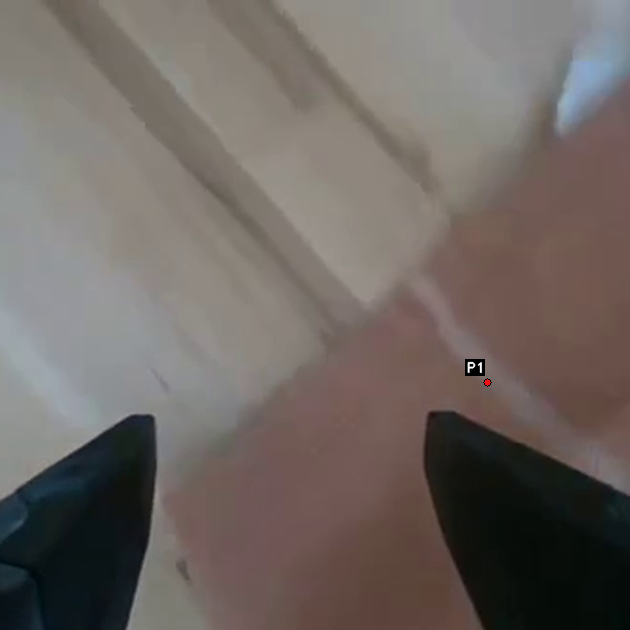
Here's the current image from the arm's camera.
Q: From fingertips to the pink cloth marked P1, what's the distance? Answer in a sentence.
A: Distance from the claw tips to the pink cloth marked P1 is estimated at 3.7 inches.
